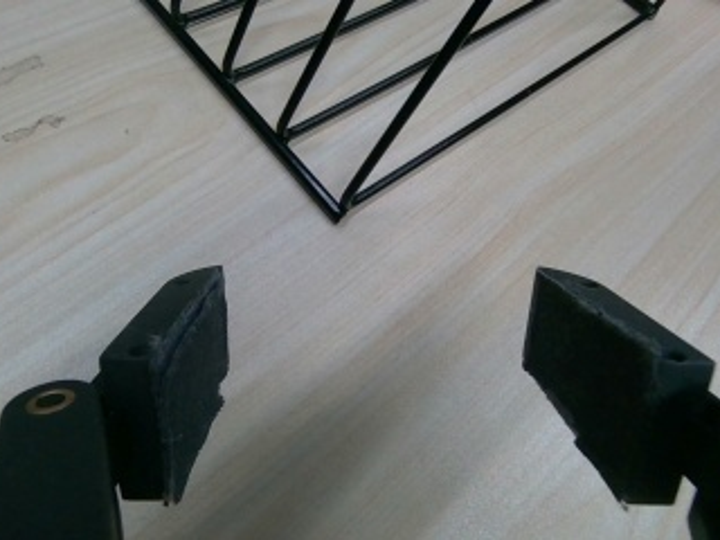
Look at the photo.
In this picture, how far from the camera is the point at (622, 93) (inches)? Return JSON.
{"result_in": 8.2}
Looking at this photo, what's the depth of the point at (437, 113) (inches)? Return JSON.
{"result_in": 7.2}
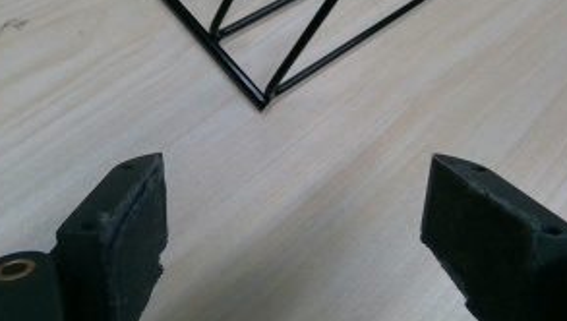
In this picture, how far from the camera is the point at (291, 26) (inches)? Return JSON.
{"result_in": 6.9}
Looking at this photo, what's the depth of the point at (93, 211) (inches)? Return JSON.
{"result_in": 2.8}
